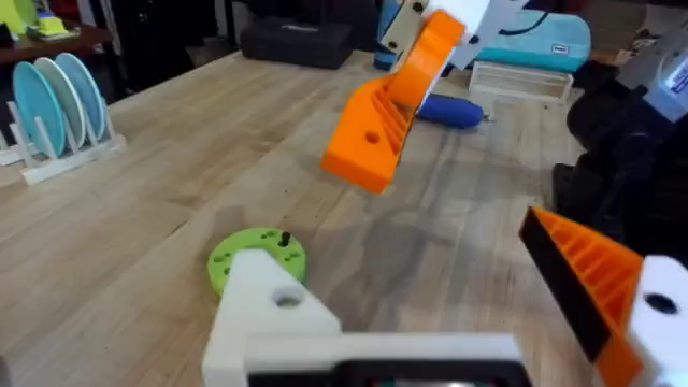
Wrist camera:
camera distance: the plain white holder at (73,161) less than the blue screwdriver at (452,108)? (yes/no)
Yes
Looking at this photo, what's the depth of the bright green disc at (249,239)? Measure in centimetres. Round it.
38 cm
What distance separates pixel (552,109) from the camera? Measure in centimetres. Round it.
75 cm
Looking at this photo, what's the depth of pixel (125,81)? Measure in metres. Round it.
2.55 m
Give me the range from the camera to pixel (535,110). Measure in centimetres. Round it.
74 cm
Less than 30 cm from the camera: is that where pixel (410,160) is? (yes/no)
No
